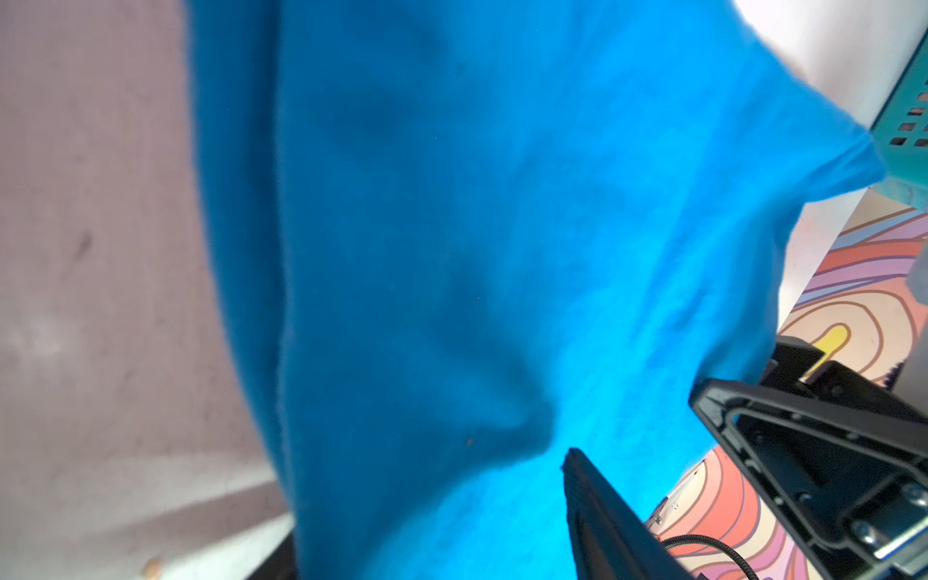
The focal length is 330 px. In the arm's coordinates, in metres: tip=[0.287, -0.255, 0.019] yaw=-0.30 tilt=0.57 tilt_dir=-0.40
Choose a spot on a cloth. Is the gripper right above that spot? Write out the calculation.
Cloth: pixel (507, 192)
Spot straight below the gripper: (434, 426)
Error right in the image ≈ 0.008 m
Error up in the image ≈ 0.076 m
Image right, in the arm's axes = (cos(yaw), sin(yaw)) = (cos(-0.30), sin(-0.30)) = (0.955, -0.296)
Image up, in the arm's axes = (-sin(yaw), cos(yaw)) = (0.296, 0.955)
Move = error right * image right + error up * image up = 0.008 * (0.955, -0.296) + 0.076 * (0.296, 0.955) = (0.030, 0.070) m
Target = tip + move = (0.287, -0.255) + (0.030, 0.070) = (0.317, -0.185) m
Length of the move = sqrt(0.030^2 + 0.070^2) = 0.076 m
Lined up (within 0.02 m)? 0.076 >= 0.02, so no
